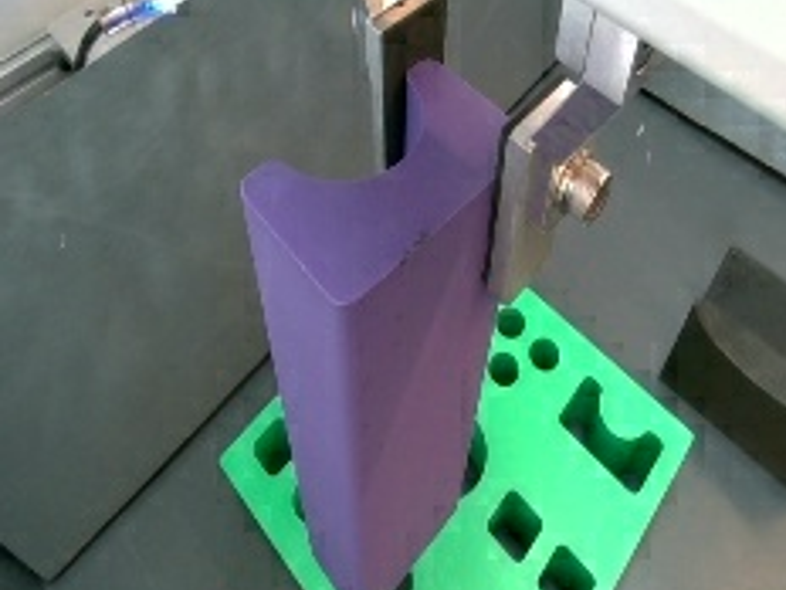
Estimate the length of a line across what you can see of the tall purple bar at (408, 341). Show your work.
Physical size ≈ 6.9 cm
Endpoints: (268, 334), (485, 345)
Size in the image = √((485 - 268)² + (345 - 334)²) = 217 px
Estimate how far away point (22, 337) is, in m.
0.301
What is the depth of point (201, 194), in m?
0.355
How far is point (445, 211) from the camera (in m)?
0.128
